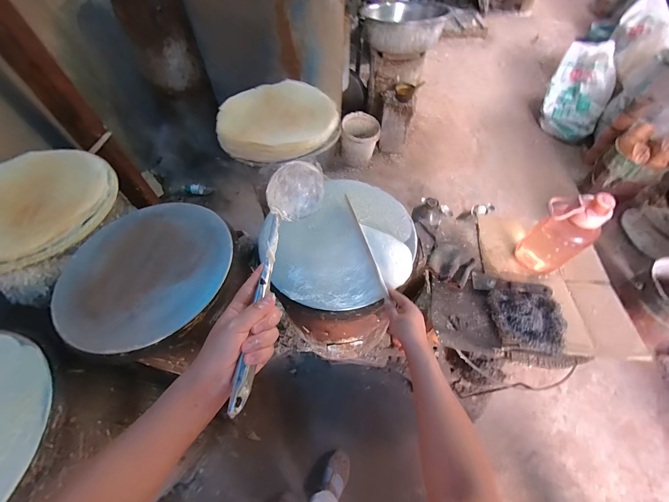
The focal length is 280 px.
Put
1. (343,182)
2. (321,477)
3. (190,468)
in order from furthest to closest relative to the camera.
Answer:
(321,477) > (190,468) > (343,182)

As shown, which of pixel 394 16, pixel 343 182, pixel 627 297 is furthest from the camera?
pixel 394 16

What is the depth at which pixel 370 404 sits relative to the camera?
123.6cm

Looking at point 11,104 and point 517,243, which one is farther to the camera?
point 11,104

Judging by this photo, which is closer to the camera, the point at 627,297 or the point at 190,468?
the point at 190,468

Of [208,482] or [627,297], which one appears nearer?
[208,482]

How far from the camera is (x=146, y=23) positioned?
1.36m

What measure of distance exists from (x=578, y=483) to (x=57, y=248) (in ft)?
6.29

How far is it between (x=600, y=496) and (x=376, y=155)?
2082 millimetres

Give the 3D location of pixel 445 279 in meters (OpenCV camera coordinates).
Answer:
(0.290, 0.075, 0.736)

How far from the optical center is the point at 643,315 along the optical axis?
1.27m

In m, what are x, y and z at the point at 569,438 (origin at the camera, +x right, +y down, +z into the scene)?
(0.977, 0.780, 1.175)

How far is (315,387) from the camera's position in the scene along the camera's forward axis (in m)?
1.30

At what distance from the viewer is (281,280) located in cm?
63.1

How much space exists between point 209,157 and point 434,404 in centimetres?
217.6

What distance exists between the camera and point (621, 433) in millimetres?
1193

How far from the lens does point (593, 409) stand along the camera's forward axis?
1.23 meters

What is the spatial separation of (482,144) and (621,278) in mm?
1310

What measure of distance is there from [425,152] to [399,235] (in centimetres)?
173.3

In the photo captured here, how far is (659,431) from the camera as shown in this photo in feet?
3.90

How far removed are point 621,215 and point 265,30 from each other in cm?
240.0

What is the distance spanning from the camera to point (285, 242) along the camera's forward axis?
2.193 feet

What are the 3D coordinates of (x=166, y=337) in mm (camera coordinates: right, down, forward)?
(-331, 169, 556)
